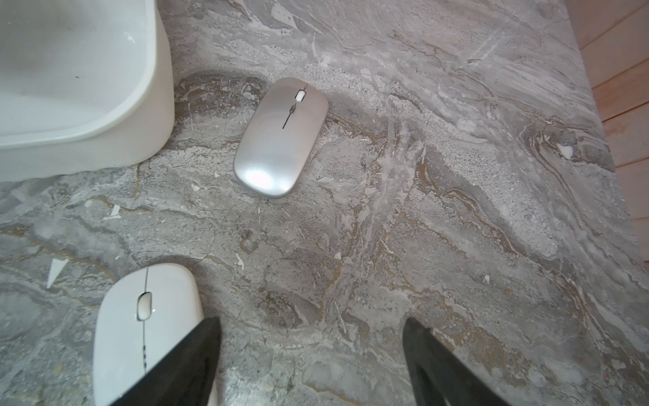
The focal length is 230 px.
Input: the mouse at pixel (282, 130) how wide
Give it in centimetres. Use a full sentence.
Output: The physical width of the mouse at pixel (282, 130) comes out to 5.6 cm.
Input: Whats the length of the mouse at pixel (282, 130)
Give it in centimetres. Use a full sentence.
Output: The longest side of the mouse at pixel (282, 130) is approximately 10.8 cm.
